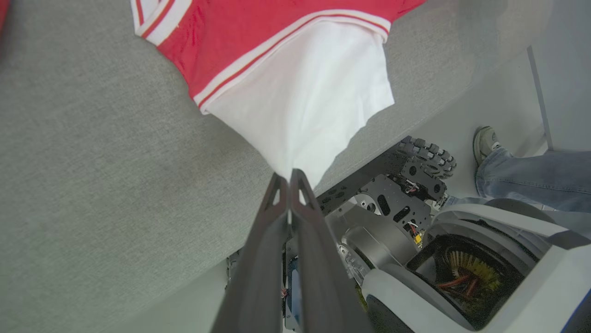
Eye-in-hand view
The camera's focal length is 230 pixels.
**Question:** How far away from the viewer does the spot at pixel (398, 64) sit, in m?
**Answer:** 0.263

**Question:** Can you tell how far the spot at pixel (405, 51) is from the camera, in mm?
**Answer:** 262

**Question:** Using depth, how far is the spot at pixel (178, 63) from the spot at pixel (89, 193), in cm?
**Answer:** 12.8

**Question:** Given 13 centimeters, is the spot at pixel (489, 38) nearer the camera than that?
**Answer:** No

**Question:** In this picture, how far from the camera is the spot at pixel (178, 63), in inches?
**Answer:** 7.1

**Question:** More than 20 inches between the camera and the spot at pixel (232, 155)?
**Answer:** No

